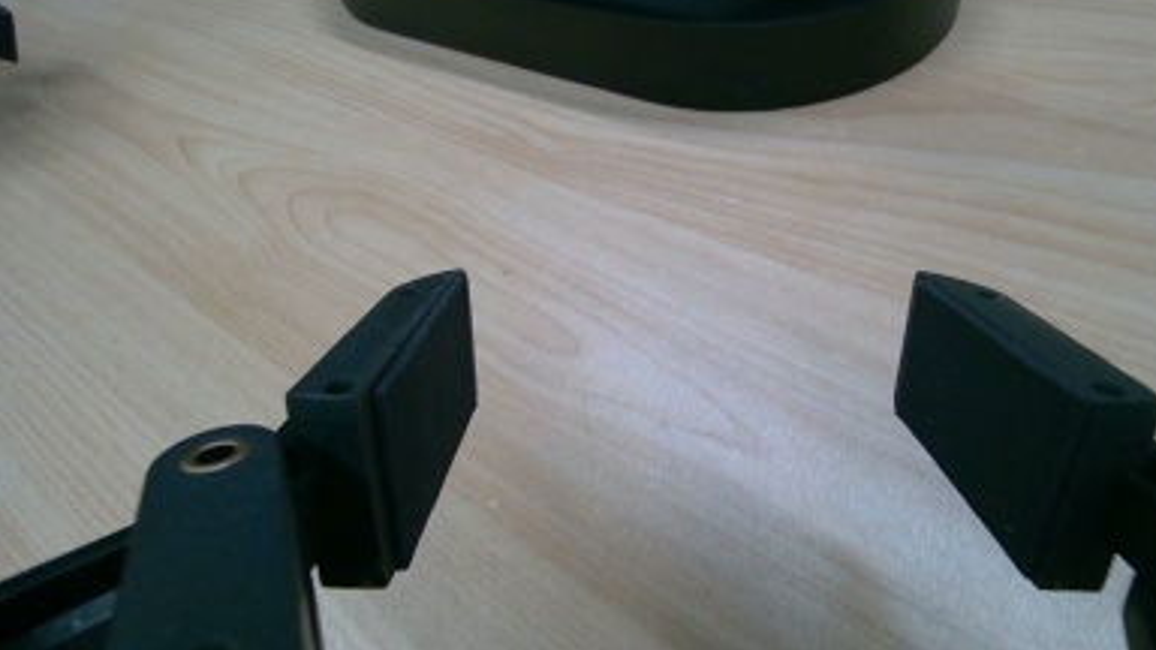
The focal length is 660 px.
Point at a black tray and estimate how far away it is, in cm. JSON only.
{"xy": [684, 52], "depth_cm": 20.1}
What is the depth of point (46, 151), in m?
0.262
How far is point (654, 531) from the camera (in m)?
0.128
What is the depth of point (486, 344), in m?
0.164
